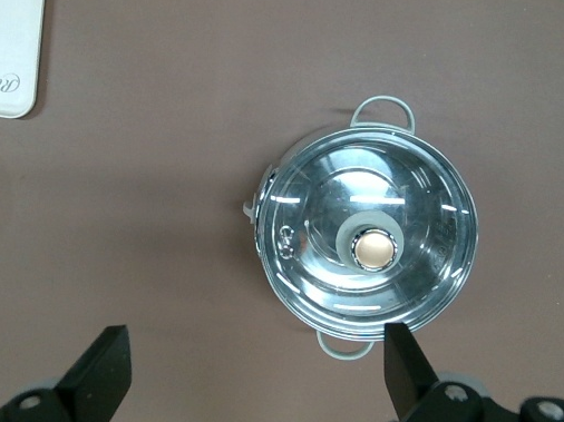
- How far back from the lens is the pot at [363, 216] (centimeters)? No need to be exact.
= 44
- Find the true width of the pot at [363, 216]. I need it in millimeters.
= 243
